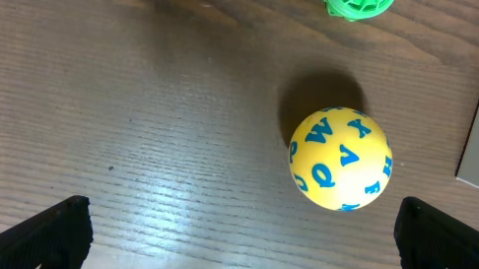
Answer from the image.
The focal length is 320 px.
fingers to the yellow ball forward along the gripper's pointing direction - 8.0 cm
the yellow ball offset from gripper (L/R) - 5.8 cm right
